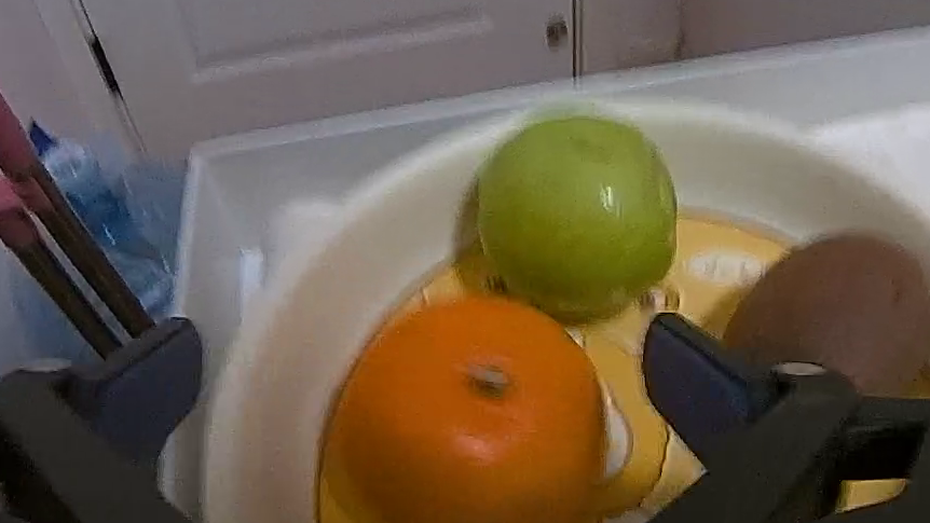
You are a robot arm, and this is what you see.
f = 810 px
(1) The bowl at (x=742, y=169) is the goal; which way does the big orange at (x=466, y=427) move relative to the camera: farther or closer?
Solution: farther
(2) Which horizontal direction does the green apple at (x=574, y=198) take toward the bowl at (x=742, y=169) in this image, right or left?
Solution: right
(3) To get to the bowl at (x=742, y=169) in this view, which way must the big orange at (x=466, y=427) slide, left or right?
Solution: right
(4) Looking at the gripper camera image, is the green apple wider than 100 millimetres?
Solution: no
